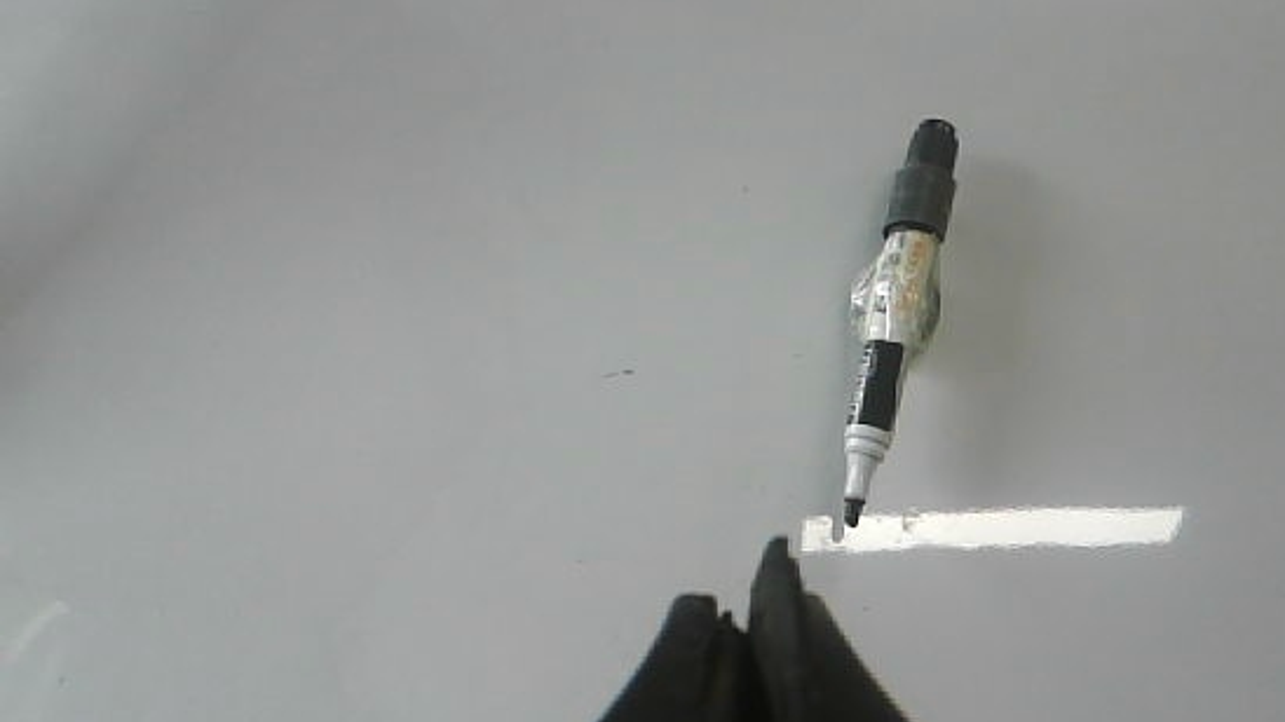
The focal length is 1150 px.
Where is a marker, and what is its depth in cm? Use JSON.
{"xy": [894, 301], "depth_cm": 36.0}
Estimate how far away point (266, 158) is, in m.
0.393
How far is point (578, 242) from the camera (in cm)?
38.9
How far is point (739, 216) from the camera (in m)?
0.392
